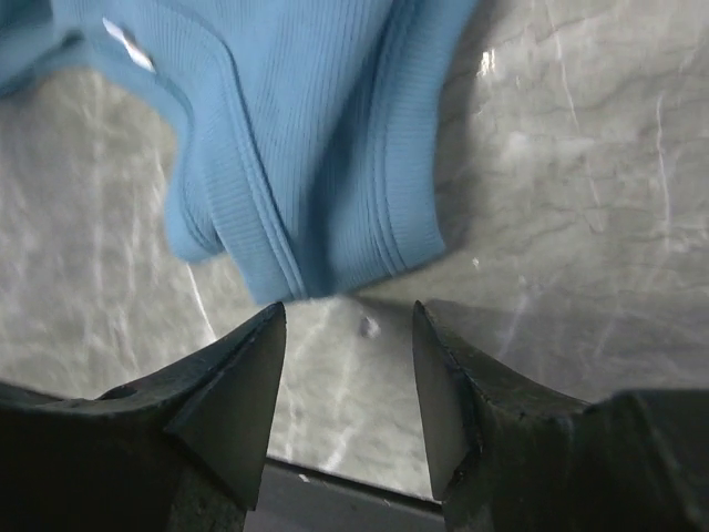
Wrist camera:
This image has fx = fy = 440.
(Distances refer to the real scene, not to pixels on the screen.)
Operator: Could you work out the distance between the spot at pixel (358, 314) and the spot at pixel (428, 429)?
Robot: About 57mm
Operator: Could you estimate how far the spot at pixel (428, 429) is from the camera?
Robot: About 115mm
Operator: what's the real distance the spot at pixel (563, 355) to the spot at pixel (568, 239)
Robot: About 35mm
